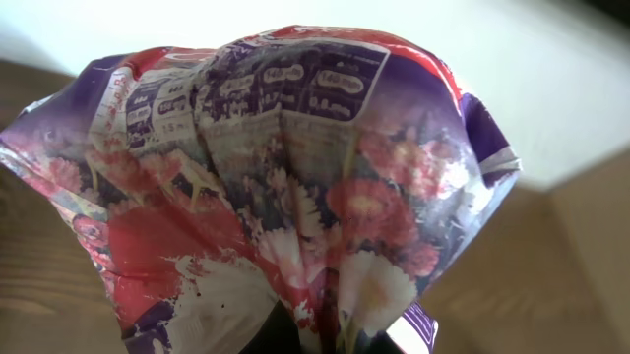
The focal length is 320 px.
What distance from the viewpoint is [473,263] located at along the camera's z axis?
67.0 cm

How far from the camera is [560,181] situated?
36.10 inches

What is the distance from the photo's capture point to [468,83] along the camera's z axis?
56.7 centimetres

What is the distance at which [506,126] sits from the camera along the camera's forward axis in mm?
689

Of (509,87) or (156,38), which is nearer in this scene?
(156,38)

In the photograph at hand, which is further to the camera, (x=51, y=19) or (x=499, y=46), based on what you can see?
(x=499, y=46)

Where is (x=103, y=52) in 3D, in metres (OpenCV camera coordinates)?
(-0.305, -0.179, 0.452)

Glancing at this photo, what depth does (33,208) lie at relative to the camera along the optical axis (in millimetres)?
392

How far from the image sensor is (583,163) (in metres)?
0.859

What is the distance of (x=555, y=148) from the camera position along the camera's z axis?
787 millimetres

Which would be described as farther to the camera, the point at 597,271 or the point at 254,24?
the point at 597,271

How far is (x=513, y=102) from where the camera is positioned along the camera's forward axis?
2.042 feet

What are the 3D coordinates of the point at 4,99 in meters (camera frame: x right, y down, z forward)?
(-0.433, -0.108, 0.438)

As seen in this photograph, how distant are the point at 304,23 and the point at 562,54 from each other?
0.436 meters

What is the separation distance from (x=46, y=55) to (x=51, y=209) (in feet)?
0.751

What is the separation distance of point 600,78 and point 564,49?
5.35 inches

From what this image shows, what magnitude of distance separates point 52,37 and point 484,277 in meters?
0.846

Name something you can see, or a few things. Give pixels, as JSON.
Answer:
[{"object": "packet", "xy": [285, 167]}]
